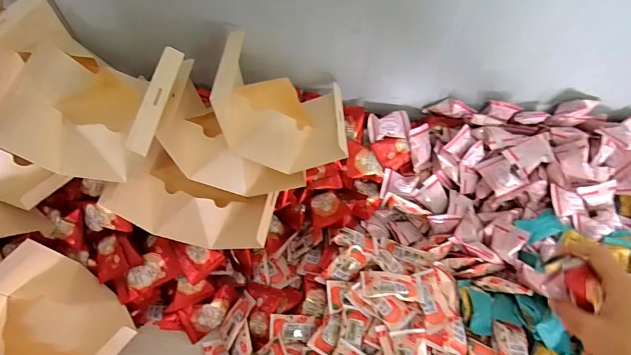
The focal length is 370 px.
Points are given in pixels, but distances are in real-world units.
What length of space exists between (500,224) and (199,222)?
1.262 feet

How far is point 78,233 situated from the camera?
0.476m

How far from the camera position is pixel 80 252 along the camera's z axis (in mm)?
474

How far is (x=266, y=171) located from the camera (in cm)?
45.1

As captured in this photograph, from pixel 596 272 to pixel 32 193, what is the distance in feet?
1.945

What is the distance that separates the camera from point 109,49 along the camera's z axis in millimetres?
490

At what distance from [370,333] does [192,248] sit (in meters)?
0.247

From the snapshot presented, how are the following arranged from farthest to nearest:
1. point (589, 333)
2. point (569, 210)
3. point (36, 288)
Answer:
point (569, 210) > point (36, 288) > point (589, 333)

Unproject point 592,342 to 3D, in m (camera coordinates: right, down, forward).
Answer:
(0.229, 0.137, 0.306)

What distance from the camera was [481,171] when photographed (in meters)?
0.511

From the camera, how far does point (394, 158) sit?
1.728 feet

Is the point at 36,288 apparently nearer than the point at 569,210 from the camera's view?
Yes

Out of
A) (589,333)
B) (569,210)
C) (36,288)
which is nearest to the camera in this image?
(589,333)

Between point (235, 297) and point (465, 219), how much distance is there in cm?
32.8

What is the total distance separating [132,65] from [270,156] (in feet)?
0.822

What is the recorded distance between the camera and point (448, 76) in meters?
0.536

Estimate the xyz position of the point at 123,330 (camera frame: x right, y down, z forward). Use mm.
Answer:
(-206, 164, 396)

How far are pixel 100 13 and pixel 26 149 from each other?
0.197 meters

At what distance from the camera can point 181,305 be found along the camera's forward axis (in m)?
0.477

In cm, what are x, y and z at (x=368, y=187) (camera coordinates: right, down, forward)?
(7.7, 1.5, 54.1)

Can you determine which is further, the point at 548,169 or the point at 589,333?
the point at 548,169

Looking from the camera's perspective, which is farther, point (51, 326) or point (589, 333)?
point (51, 326)

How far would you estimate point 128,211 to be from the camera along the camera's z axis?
407mm
